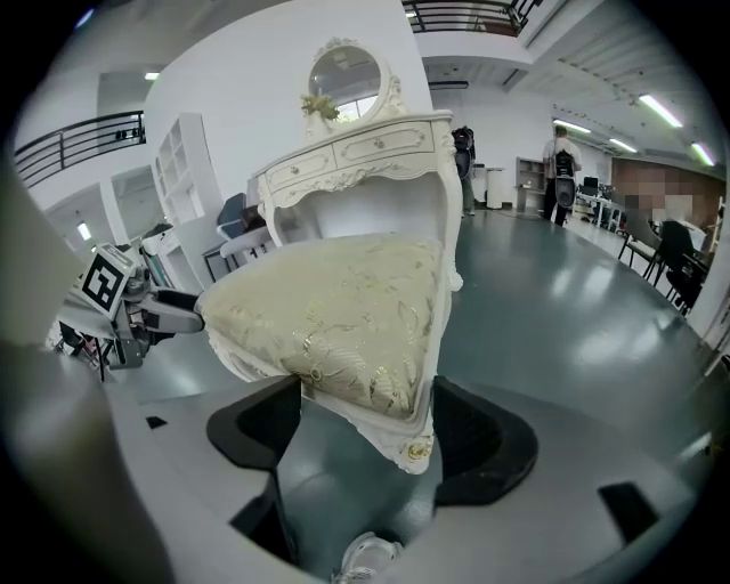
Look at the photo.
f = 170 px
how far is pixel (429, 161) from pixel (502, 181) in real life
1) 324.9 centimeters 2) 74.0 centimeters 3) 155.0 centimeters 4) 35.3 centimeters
1
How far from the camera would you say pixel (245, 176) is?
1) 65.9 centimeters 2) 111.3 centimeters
2
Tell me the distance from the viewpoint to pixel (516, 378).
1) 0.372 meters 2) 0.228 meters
1
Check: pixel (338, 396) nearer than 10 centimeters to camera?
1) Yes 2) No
1
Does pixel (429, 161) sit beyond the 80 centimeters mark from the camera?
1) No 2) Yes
1
